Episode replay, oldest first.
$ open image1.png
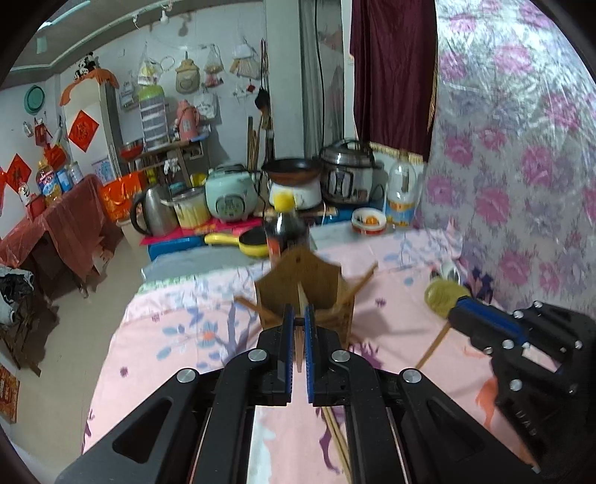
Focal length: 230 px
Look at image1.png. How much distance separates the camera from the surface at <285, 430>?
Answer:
The depth at the surface at <285, 430> is 270 mm.
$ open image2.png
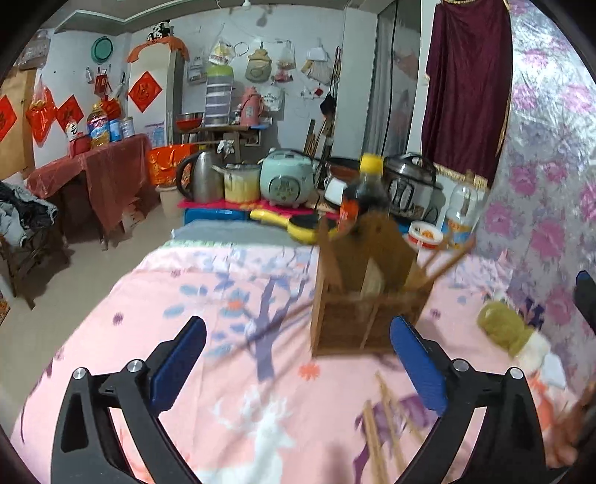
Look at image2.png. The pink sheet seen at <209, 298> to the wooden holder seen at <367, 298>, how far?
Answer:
Taking depth into account, the pink sheet seen at <209, 298> and the wooden holder seen at <367, 298> are 280 mm apart.
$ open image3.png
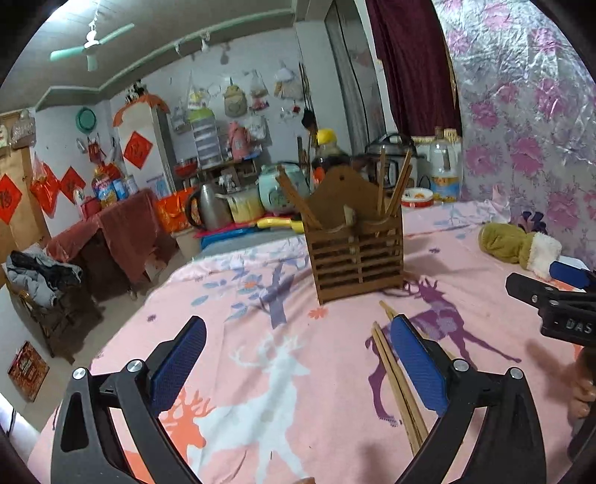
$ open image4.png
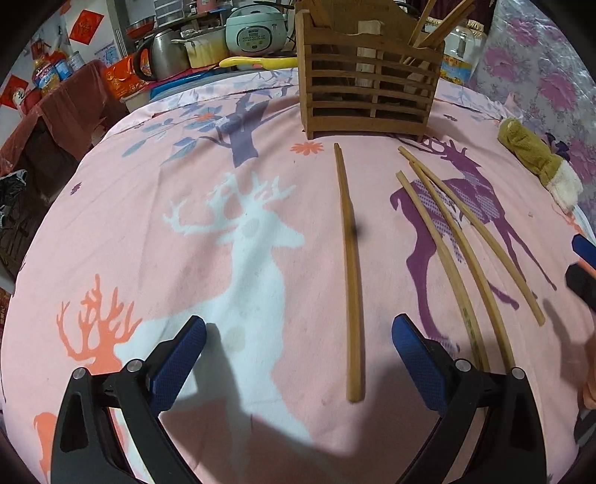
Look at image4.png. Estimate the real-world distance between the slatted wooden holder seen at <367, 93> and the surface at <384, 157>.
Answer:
The distance of the slatted wooden holder seen at <367, 93> from the surface at <384, 157> is about 69 mm.
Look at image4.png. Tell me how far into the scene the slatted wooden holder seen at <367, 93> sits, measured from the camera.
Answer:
The photo places the slatted wooden holder seen at <367, 93> at a depth of 177 mm.
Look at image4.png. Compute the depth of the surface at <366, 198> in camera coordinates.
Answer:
The photo places the surface at <366, 198> at a depth of 161 mm.
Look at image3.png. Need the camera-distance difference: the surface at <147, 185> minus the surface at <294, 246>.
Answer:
With the surface at <294, 246> set to zero depth, the surface at <147, 185> sits at 1409 mm.
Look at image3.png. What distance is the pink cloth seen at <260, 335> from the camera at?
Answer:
Measured from the camera, the pink cloth seen at <260, 335> is 302 mm away.
